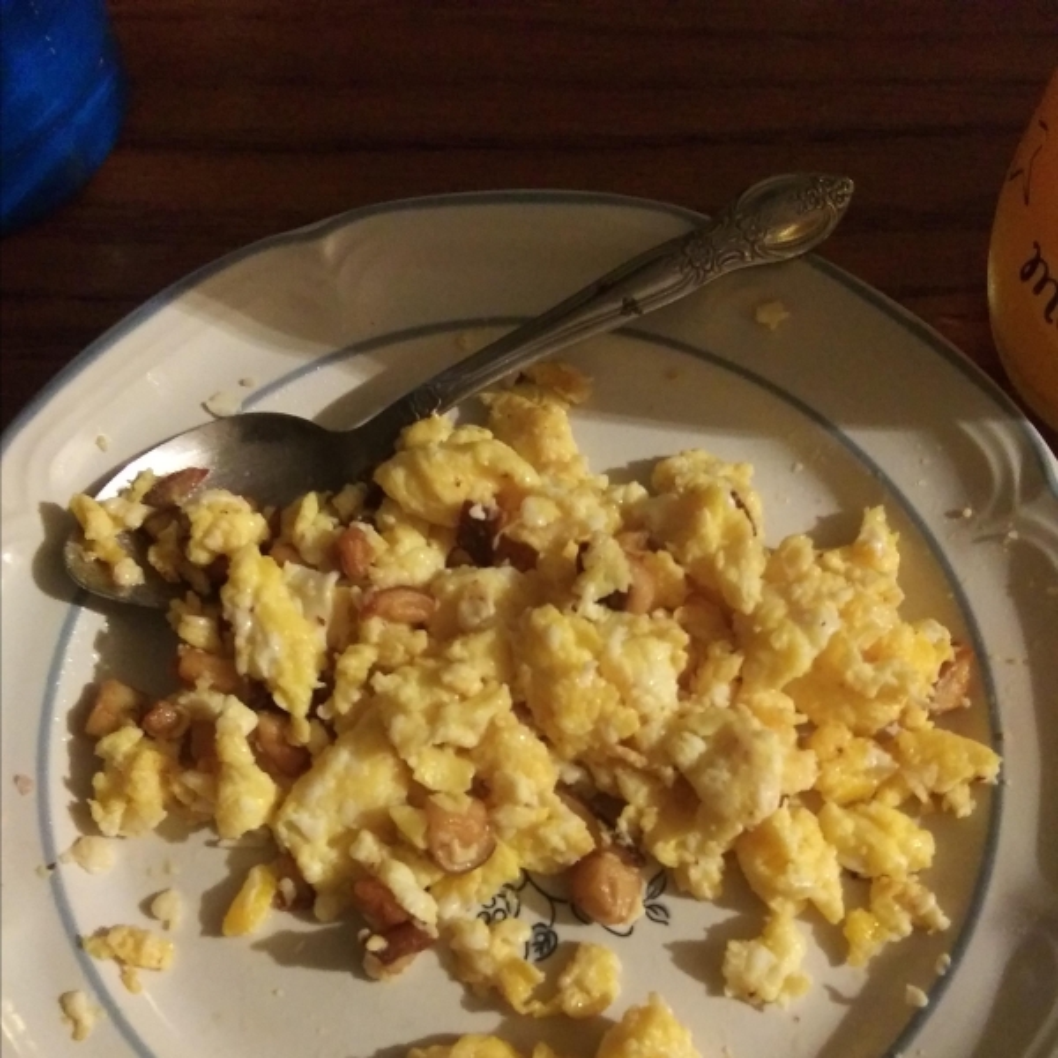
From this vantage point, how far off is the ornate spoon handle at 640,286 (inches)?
approximately 15.3 inches
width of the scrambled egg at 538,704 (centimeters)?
approximately 13.9 centimeters
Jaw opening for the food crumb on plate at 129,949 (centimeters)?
approximately 1.2 centimeters
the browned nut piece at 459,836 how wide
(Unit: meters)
approximately 0.013 meters
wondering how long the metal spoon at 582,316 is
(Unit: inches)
approximately 7.2 inches
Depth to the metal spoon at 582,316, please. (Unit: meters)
approximately 0.389 meters
